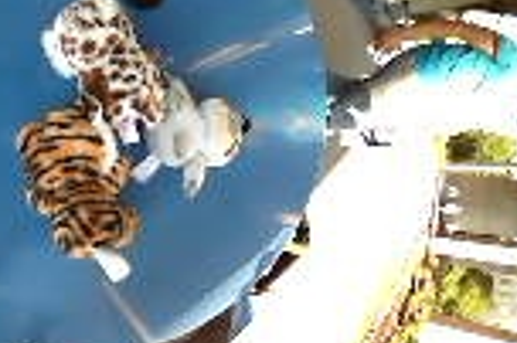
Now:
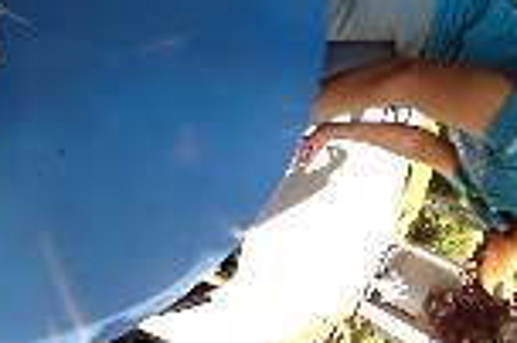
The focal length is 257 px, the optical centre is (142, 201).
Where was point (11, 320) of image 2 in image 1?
[216, 259]
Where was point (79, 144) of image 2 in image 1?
hidden
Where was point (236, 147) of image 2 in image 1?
[298, 115]
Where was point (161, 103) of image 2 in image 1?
[256, 101]
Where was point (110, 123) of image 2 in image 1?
hidden
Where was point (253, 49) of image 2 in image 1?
[284, 52]
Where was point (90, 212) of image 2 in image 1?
[243, 172]
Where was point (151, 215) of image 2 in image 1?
[271, 168]
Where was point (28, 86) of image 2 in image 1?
hidden
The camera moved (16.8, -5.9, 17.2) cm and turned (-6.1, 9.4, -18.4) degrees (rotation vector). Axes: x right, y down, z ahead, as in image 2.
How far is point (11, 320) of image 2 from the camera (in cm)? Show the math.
In image 1: (216, 259)
Lens distortion: too large to triangulate
Depth ≈ 24.8 cm
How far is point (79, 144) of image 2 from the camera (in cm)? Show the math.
In image 1: hidden, so can't triangulate
Depth ≈ 22.7 cm
